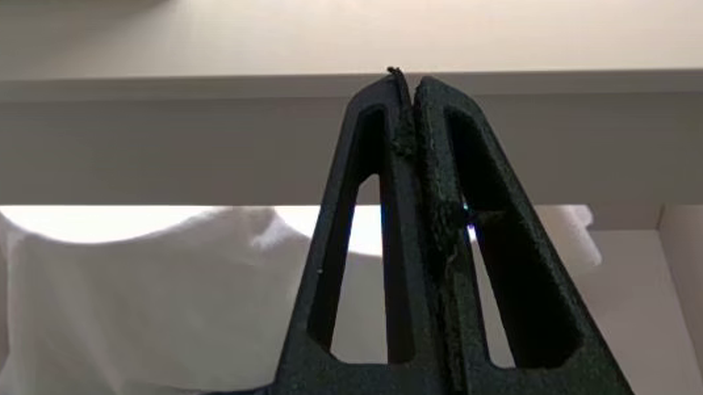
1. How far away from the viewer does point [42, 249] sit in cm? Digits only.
71.8
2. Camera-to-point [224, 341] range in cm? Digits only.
76.4
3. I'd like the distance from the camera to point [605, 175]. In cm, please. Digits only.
48.2
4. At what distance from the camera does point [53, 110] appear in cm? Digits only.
45.6
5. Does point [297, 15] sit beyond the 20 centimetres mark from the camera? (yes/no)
Yes.
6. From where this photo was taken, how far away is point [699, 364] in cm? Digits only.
87.7
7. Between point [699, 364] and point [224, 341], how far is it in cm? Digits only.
48.1
